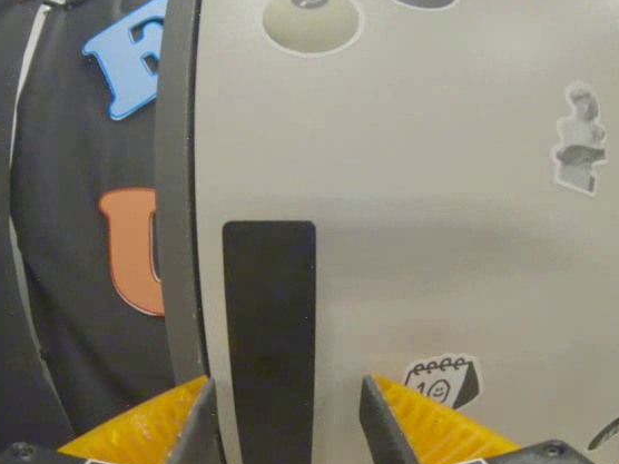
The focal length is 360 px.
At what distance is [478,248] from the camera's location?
126 mm

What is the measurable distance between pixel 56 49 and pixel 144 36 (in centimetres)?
30.2

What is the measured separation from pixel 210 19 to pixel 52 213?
32.30 inches

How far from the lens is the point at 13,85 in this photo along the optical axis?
619mm

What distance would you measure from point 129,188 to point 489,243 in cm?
75.8

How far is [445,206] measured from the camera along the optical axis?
0.413 ft

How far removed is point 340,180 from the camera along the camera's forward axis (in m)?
0.127

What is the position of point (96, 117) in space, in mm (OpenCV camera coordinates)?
(-502, -321, 705)

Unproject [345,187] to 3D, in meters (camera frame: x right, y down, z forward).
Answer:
(0.013, -0.018, 0.127)

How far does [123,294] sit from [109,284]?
44mm

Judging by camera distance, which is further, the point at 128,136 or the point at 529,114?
the point at 128,136

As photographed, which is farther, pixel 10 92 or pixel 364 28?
pixel 10 92

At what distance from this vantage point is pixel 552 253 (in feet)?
0.409

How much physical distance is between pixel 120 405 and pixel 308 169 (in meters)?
0.934

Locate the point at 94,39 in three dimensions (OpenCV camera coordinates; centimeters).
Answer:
(-55.3, -59.4, 68.1)

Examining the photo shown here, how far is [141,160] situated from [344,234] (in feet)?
2.363

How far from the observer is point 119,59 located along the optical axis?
691mm

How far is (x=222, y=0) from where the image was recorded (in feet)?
0.403

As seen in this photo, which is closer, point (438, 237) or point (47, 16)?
point (438, 237)

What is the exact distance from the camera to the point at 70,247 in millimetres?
712

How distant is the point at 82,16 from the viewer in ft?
2.238
